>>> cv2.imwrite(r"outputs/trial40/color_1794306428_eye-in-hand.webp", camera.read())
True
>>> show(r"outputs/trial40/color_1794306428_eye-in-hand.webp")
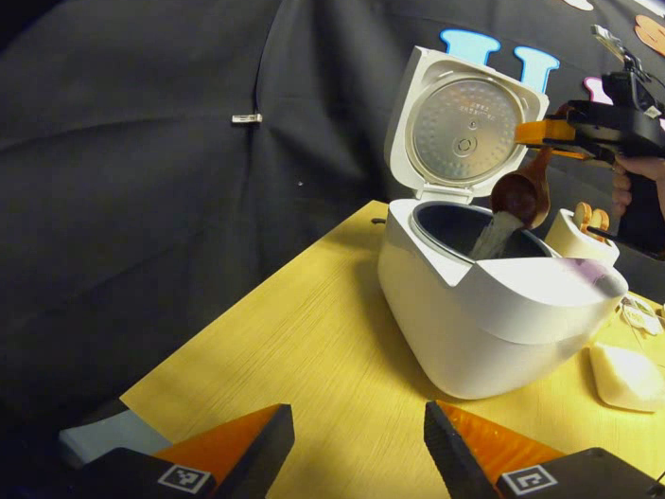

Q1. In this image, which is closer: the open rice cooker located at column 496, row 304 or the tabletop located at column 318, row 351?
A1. The open rice cooker.

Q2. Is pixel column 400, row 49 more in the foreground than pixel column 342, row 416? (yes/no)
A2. No.

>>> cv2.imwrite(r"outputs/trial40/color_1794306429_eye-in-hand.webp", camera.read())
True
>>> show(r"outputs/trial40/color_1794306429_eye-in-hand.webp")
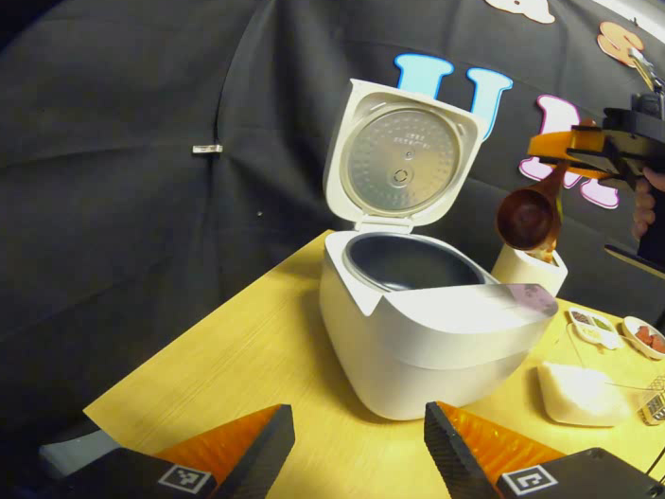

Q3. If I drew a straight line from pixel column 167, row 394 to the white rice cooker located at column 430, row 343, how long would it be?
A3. 30.7 cm.

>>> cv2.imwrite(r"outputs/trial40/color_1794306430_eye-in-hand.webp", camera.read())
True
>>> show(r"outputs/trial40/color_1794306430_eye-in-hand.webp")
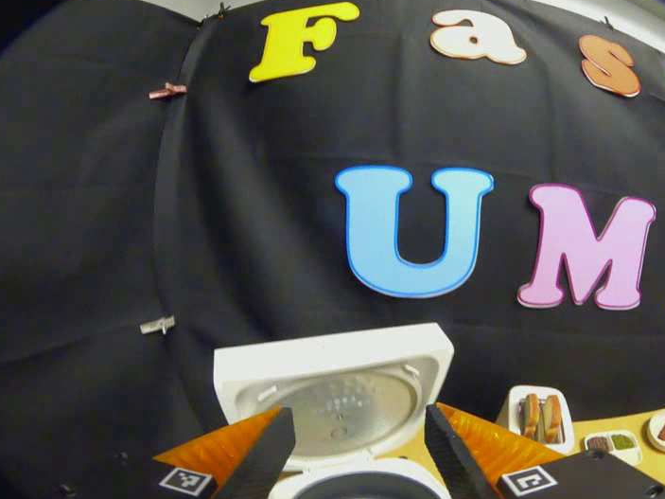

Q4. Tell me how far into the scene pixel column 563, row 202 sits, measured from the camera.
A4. 49.8 cm.

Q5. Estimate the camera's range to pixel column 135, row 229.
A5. 65.9 cm.

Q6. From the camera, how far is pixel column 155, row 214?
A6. 71.3 cm.

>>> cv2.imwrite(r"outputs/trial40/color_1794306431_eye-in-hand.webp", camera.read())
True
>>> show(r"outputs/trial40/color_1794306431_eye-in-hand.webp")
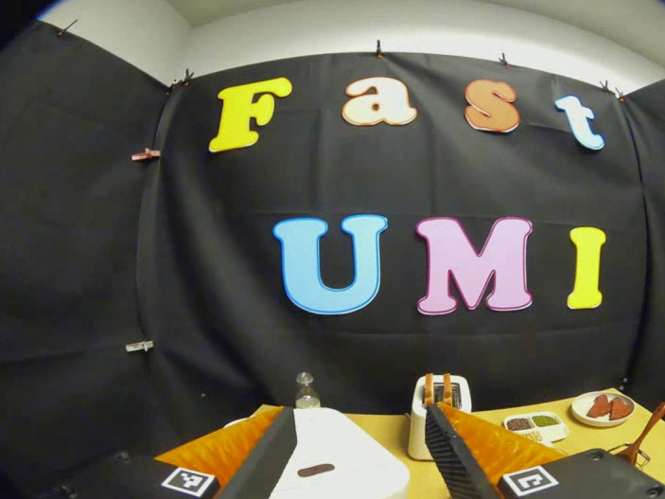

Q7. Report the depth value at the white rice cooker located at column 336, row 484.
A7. 26.3 cm.

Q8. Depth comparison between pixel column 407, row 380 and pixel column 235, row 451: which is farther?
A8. Pixel column 407, row 380.

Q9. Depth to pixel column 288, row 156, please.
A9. 92.2 cm.

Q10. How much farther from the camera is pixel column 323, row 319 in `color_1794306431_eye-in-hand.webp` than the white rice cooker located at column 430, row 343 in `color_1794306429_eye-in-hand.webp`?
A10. 62.5 cm.

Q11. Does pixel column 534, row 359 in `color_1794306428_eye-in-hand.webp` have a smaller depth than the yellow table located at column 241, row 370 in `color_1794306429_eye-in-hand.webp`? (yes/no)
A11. Yes.

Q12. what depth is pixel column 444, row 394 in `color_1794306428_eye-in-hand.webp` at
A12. 29.5 cm.

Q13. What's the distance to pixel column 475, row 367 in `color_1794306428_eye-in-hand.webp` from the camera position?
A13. 23.4 cm.

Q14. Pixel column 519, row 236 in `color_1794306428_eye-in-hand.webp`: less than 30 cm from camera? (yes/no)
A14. No.

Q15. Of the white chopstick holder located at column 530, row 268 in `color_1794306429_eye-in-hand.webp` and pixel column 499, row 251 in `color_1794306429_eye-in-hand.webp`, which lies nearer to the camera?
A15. The white chopstick holder located at column 530, row 268 in `color_1794306429_eye-in-hand.webp`.

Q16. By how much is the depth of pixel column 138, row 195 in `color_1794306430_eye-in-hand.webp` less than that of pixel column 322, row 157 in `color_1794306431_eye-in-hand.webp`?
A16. 23.9 cm.

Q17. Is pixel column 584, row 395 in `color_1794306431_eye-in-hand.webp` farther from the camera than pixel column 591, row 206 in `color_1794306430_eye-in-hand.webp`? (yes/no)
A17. Yes.

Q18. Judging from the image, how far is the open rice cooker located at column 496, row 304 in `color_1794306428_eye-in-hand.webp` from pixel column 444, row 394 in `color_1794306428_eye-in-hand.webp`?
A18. 17.1 cm.

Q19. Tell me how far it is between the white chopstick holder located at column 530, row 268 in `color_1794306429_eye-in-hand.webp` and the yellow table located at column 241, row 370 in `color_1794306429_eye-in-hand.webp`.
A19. 52.9 cm.

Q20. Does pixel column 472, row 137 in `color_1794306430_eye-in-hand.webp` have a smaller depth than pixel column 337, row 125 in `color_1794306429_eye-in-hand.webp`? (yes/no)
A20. No.

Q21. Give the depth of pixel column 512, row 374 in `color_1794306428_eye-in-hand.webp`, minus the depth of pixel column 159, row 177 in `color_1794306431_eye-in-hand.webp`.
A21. -72.9 cm.

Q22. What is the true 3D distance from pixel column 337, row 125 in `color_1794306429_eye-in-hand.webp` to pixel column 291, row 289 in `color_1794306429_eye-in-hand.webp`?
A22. 34.6 cm.

